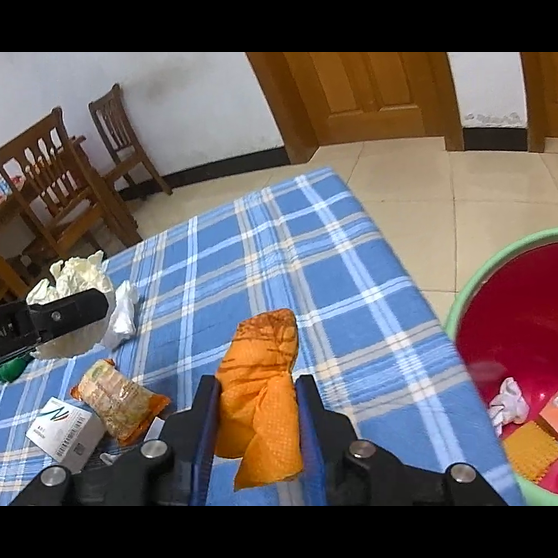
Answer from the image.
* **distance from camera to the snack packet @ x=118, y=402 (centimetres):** 22
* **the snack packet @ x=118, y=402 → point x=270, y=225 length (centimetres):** 23
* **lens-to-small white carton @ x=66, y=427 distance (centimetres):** 21
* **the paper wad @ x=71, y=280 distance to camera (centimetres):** 17
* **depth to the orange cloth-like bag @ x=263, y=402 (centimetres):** 11
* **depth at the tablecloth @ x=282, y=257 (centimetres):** 31
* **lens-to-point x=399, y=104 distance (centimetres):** 163
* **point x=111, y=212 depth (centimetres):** 158
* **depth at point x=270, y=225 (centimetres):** 36
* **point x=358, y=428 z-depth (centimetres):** 17
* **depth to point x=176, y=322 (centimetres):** 30
